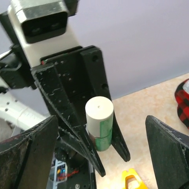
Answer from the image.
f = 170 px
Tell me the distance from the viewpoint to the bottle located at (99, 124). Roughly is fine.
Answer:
Looks like 14 cm.
